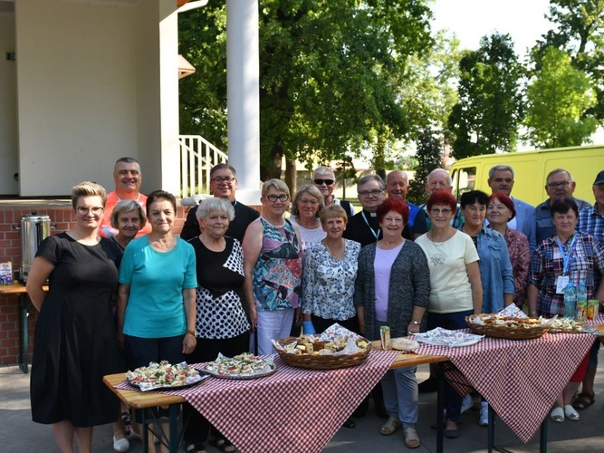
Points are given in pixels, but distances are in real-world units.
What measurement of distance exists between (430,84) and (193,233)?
1460 inches

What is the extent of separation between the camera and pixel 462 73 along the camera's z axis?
94.2 ft

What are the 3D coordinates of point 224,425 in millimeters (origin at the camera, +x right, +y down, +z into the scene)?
(-390, 995, 3506)

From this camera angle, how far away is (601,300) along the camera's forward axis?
17.6ft

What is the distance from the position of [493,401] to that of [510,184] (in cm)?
267

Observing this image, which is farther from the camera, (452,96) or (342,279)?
(452,96)

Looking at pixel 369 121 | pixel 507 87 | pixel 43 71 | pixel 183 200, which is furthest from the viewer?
pixel 507 87

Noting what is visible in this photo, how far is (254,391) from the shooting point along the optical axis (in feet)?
11.8

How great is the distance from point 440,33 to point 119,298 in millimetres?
42291

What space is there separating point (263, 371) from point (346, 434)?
1.64 m

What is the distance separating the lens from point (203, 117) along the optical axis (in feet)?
64.2

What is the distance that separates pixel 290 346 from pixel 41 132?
7319 millimetres

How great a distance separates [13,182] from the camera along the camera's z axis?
1076 centimetres

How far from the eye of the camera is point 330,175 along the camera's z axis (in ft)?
19.0

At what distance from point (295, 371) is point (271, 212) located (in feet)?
4.65

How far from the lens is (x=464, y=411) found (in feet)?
18.3

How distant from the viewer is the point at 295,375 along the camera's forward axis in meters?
3.80

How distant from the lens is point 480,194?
5.10 metres

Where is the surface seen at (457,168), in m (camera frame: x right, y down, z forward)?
(3.19, -1.20, 14.30)

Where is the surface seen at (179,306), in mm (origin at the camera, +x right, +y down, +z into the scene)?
(-758, 497, 4347)

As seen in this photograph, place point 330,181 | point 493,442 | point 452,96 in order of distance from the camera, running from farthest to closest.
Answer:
point 452,96 > point 330,181 > point 493,442

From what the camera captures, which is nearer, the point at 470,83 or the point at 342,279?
the point at 342,279

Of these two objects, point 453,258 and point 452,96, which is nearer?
point 453,258
